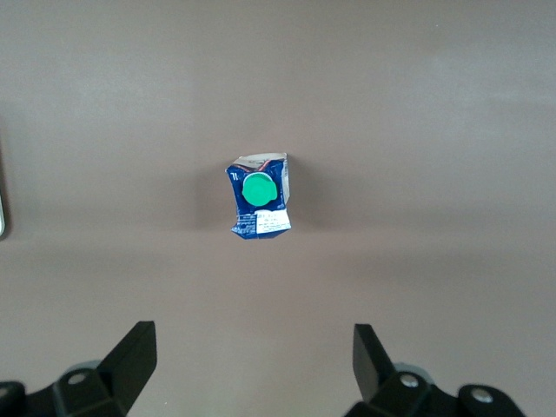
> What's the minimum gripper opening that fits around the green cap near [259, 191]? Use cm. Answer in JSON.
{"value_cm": 3.3}
